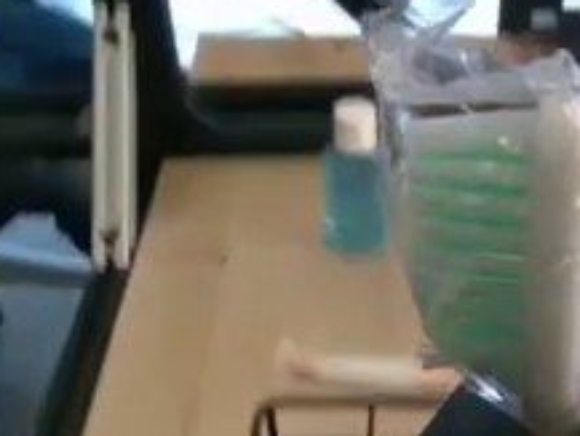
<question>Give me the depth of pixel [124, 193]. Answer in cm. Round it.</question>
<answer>54</answer>
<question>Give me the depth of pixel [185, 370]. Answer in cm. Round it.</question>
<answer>45</answer>
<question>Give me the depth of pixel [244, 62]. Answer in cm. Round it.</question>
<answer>70</answer>
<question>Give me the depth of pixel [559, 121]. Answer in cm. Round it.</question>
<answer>8</answer>
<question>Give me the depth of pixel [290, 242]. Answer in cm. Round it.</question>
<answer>53</answer>
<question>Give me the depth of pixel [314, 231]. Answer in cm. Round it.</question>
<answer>54</answer>
